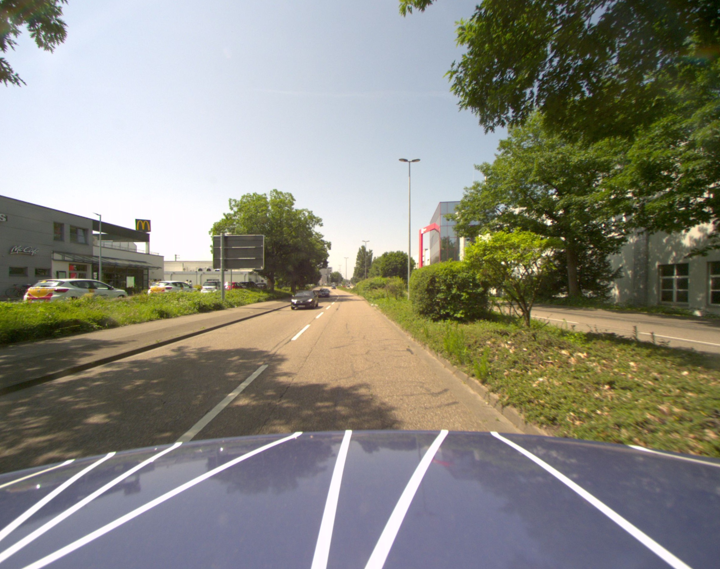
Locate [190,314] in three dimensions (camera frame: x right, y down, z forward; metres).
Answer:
(-8.67, 1.53, 14.02)

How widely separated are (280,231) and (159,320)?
21371mm

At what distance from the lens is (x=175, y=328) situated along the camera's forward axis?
34.9ft

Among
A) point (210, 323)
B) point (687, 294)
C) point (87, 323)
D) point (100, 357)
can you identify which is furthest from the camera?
point (687, 294)

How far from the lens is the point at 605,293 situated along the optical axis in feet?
74.7

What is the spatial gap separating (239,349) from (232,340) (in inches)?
63.5

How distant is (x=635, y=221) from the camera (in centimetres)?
1373

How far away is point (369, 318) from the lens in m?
14.1

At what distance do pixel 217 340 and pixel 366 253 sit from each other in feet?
153

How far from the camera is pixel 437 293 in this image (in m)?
9.51

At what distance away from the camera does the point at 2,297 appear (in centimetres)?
2027

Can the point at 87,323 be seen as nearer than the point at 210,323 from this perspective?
Yes

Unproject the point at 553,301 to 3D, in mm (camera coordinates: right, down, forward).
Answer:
(15879, 1436, 24066)

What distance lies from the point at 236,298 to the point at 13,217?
60.5 feet

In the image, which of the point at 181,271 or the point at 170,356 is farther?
the point at 181,271

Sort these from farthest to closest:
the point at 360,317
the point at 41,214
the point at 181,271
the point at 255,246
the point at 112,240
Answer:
the point at 181,271 > the point at 112,240 > the point at 41,214 > the point at 255,246 > the point at 360,317

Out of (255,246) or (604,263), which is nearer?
(255,246)

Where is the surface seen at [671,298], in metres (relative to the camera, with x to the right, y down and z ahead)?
(23.61, 1.13, 22.61)

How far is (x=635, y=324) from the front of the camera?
1382cm

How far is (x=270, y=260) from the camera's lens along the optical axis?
31.9 metres

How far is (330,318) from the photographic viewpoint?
14.7m

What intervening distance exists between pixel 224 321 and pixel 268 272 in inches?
766

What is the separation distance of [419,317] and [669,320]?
13449 millimetres
